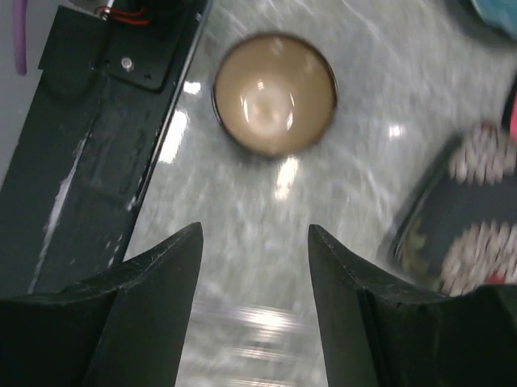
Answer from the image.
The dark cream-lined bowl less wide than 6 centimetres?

No

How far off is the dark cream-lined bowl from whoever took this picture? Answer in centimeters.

33.1

